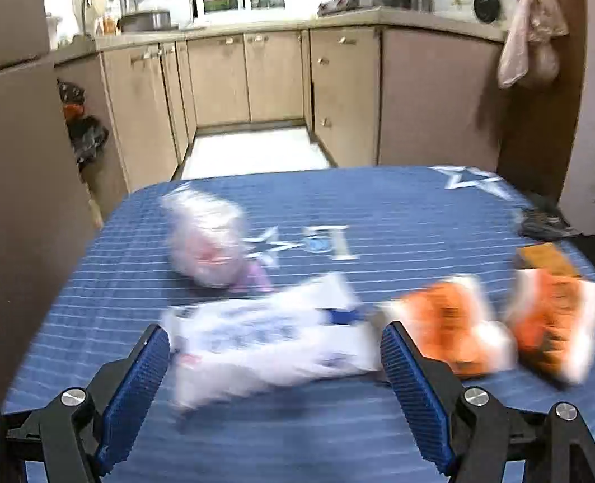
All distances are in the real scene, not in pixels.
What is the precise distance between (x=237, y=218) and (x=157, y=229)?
0.438 ft

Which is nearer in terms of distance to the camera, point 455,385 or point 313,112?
point 455,385

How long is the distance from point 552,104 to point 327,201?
90.9cm

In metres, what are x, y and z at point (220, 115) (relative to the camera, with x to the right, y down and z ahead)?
(-0.563, -0.935, 2.374)

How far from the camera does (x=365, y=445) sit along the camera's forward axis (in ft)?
0.593

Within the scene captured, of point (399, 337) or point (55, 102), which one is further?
point (55, 102)

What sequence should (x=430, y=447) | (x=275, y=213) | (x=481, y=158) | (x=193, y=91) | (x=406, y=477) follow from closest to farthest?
(x=430, y=447) < (x=406, y=477) < (x=275, y=213) < (x=481, y=158) < (x=193, y=91)

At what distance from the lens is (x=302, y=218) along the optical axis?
1.300ft

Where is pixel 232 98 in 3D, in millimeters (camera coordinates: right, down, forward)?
(-465, -1040, 2309)

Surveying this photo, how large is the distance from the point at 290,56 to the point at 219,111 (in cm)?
65.7

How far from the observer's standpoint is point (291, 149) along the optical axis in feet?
6.889

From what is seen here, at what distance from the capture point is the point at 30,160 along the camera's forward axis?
0.411m

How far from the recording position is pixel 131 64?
39.17 inches

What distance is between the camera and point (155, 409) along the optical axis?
0.657 feet

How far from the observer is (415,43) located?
2.785ft

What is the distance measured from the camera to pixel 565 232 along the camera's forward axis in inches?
12.78

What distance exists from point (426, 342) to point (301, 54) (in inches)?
94.64
